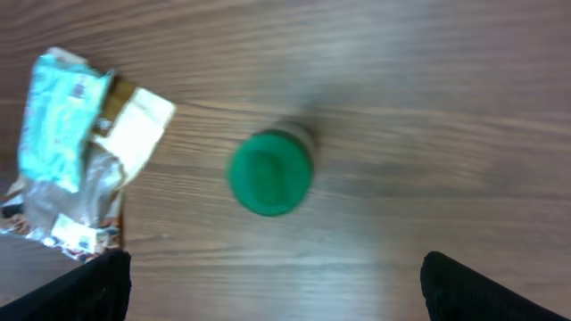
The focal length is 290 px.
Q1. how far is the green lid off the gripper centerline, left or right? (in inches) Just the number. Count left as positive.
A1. 0.4

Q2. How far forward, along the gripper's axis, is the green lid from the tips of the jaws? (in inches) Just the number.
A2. 4.8

